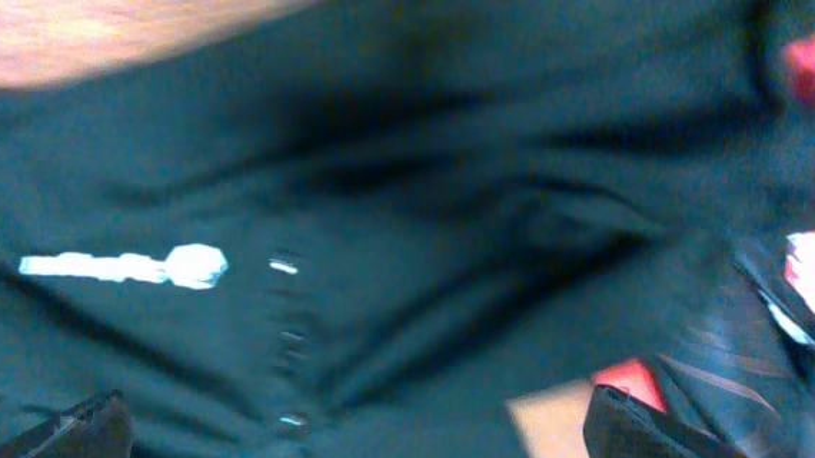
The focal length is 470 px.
1. Align with the black garment at (502, 163): left or right?
Right.
2. Align with the white logo at (193, 266): left or right?
Left.
3. How far should I advance the hand so its fingertips are level with the black garment at (502, 163)? Report lengths in millimeters.
183 millimeters.
4. Forward gap along the gripper's pointing direction between gripper tips and the white logo at (193, 266)? Report lengths in millimeters.
149 millimeters.
